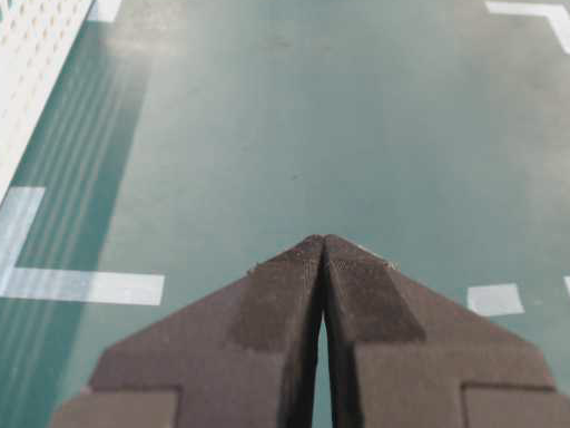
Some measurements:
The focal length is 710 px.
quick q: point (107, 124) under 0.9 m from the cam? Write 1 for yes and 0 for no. 1
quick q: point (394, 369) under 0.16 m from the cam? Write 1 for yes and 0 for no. 1
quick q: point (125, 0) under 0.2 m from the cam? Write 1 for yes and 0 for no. 0
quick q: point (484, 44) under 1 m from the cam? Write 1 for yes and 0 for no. 1
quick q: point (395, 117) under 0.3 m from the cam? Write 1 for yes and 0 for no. 0
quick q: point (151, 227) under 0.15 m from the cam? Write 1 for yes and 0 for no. 0
